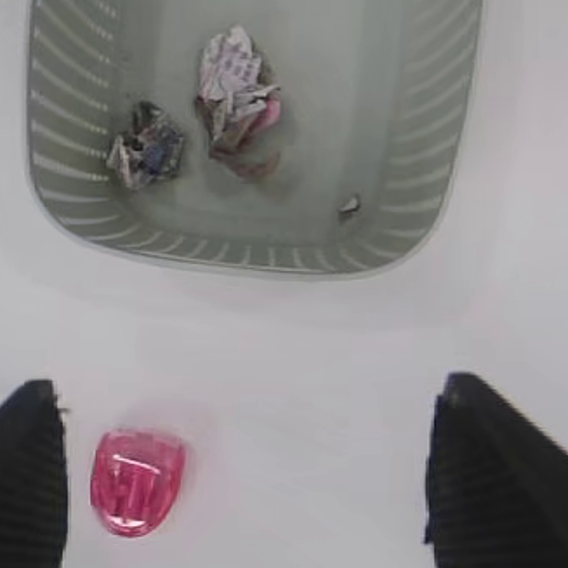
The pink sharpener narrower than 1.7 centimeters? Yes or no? no
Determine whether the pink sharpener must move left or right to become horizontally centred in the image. right
